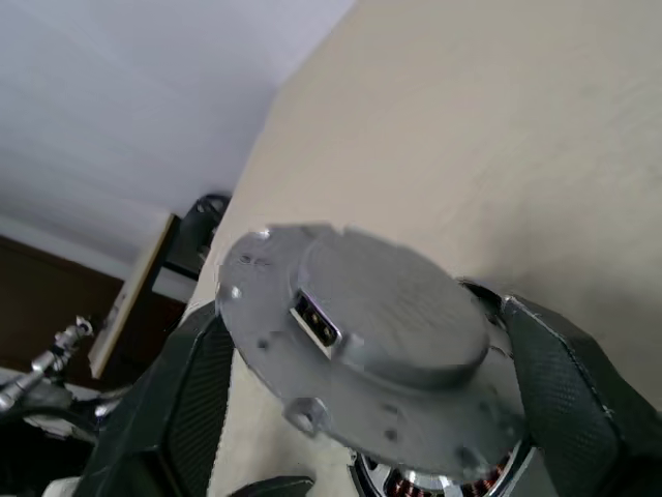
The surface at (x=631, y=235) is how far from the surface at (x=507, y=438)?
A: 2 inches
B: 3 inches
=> B
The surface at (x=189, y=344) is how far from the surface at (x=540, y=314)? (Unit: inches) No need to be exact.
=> 3 inches
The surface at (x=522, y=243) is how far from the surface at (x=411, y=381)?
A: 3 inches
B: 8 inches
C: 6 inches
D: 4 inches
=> D
